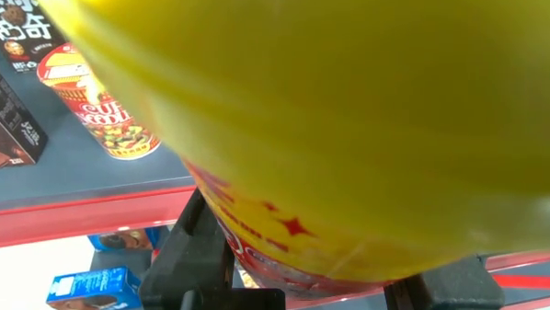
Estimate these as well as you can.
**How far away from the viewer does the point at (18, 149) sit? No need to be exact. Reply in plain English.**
It's roughly 31 cm from the lens.

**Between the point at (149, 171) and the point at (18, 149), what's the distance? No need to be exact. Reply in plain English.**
The distance is about 13 cm.

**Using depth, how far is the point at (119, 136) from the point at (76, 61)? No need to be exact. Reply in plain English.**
Straight line: 8 cm.

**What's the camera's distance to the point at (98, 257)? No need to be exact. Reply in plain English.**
66 cm, roughly.

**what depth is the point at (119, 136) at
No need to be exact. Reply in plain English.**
Around 30 cm.

